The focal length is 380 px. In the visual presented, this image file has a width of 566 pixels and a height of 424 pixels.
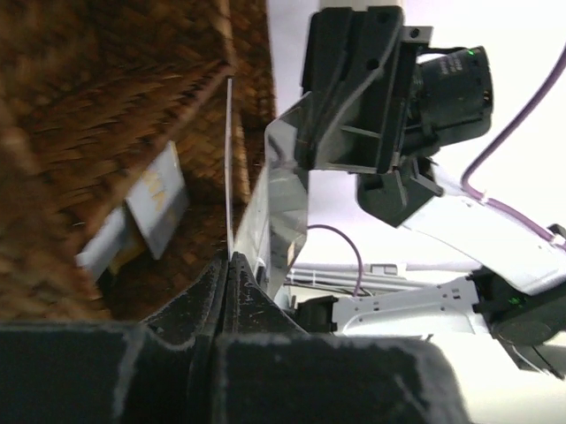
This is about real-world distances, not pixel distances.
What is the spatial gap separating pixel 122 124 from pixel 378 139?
0.16 m

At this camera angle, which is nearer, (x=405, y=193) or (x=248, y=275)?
(x=248, y=275)

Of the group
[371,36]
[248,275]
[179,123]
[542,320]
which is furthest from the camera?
[542,320]

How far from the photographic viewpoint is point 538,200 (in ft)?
2.42

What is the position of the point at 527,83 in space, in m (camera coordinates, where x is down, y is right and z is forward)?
(-0.183, 0.345, 0.573)

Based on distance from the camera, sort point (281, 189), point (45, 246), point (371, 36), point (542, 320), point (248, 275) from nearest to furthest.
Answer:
point (45, 246), point (248, 275), point (281, 189), point (371, 36), point (542, 320)

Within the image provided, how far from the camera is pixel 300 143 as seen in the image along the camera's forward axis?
7.53 inches

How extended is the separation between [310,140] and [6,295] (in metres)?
0.14

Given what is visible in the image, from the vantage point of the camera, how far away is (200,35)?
199mm

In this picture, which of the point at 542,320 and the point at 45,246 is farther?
the point at 542,320

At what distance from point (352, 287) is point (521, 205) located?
1.318 feet

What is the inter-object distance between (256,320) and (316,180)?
702mm

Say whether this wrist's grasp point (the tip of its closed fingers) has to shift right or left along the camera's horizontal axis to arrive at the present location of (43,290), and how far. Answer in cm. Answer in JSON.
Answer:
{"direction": "left", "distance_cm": 4.4}

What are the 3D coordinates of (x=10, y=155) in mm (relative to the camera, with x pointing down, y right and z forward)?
(-11, -55, 72)

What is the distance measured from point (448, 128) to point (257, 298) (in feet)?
0.97

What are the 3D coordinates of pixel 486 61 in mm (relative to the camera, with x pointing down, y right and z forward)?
(-114, 153, 302)

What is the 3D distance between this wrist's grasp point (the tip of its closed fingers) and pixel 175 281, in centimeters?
7.3

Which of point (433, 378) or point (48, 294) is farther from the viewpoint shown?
point (48, 294)

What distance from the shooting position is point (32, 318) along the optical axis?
0.358ft

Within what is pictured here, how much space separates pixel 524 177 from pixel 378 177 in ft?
1.58

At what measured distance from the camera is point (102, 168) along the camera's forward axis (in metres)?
0.12

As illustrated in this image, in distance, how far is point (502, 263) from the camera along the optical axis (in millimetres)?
441

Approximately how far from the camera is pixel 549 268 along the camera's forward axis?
43.5 cm

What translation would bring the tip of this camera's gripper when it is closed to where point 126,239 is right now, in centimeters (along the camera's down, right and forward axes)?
(-0.3, -6.8, 6.0)

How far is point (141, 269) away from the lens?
213mm

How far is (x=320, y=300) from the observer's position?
0.62 meters

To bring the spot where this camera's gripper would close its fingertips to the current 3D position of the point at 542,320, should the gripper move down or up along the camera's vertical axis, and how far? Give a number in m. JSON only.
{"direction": "down", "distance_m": 0.104}
